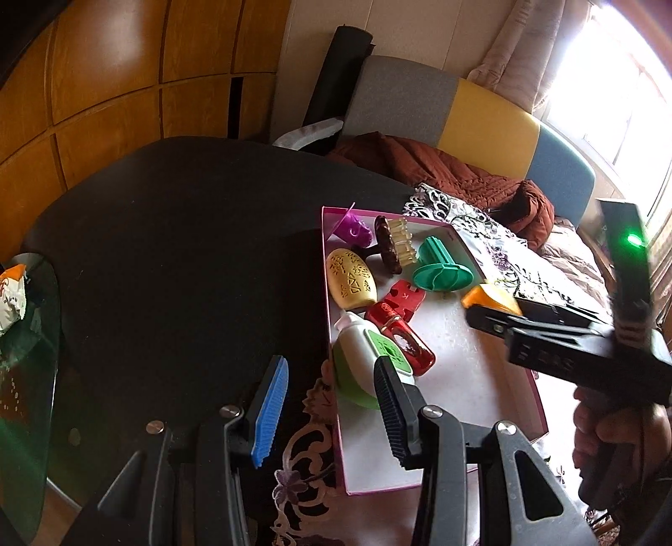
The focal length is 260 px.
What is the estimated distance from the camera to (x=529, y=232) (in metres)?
0.580

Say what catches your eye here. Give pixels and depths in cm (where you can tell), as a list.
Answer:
- brown jacket [462,176]: 68.9 cm
- shallow pink-rimmed white box [499,378]: 20.9 cm
- white-and-green punch [374,357]
- snack packet [13,294]
- green spool [441,269]: 25.1 cm
- dark round table [188,251]: 26.0 cm

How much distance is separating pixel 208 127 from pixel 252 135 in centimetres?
32.5

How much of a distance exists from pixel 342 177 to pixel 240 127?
0.861m

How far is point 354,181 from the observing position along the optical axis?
43.7 cm

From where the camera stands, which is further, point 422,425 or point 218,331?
point 218,331

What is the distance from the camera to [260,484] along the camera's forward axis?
13.1 centimetres

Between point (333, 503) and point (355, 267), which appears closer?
point (333, 503)

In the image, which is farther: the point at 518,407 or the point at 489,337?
the point at 489,337

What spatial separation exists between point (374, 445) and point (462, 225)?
39.2 cm

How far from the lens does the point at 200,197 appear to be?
334 mm

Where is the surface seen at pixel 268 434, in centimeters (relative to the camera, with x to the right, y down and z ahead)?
(-2.2, 4.9, 7.9)

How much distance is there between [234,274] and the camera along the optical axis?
0.248 metres

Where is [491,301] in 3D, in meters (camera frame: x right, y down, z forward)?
(0.128, 0.006, 0.177)

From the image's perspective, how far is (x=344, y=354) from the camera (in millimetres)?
163

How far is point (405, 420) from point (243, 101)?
1262 mm

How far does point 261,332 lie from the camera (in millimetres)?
212

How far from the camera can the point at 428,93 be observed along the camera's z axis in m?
0.703
